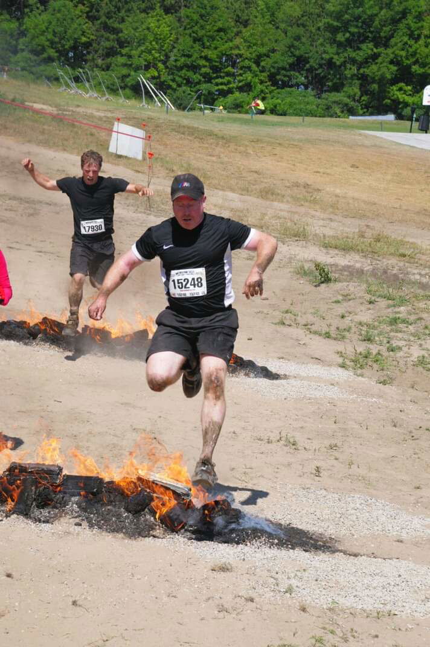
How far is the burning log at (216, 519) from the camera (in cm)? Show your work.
Edge pixels: (187, 529), (239, 511)
Real size ≈ 35.7 cm
Size in the image = √((239 - 187)² + (529 - 511)²) = 55 px
Focal length ≈ 870 px
Depth = focal length × real size / size in the image = 870 × 35.7 / 55 = 564.7 cm
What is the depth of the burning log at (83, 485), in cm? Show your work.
Edge pixels: (60, 484), (104, 487)
Real size ≈ 28.9 cm
Size in the image = √((104 - 60)² + (487 - 484)²) = 44 px
Depth = focal length × real size / size in the image = 870 × 28.9 / 44 = 571.4 cm
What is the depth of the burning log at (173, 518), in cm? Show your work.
Edge pixels: (166, 527), (187, 508)
Real size ≈ 18.1 cm
Size in the image = √((187 - 166)² + (527 - 508)²) = 28 px
Depth = focal length × real size / size in the image = 870 × 18.1 / 28 = 562.4 cm
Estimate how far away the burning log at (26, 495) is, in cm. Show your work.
Edge pixels: (33, 477), (20, 515)
Real size ≈ 25.8 cm
Size in the image = √((33 - 20)² + (515 - 477)²) = 40 px
Depth = focal length × real size / size in the image = 870 × 25.8 / 40 = 561.1 cm
